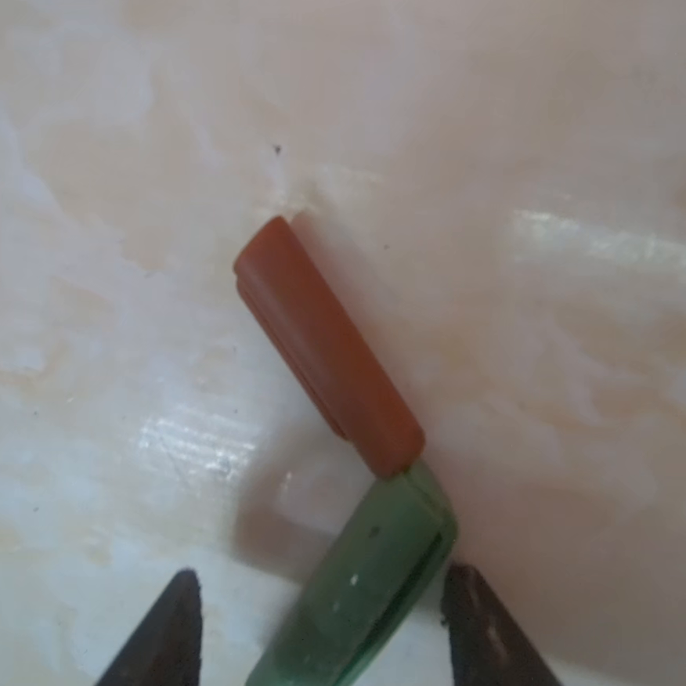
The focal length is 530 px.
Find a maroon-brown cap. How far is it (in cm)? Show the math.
Position in the image: (286, 291)
Edge pixels: (251, 240), (402, 470)
Size in the image = √((402 - 251)² + (470 - 240)²) = 275 px
Actual size ≈ 4.4 cm
Depth = focal length × actual size / size in the image = 530 × 4.4 / 275 = 8.5 cm
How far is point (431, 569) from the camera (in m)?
0.090
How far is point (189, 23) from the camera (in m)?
0.089
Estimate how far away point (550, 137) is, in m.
0.081
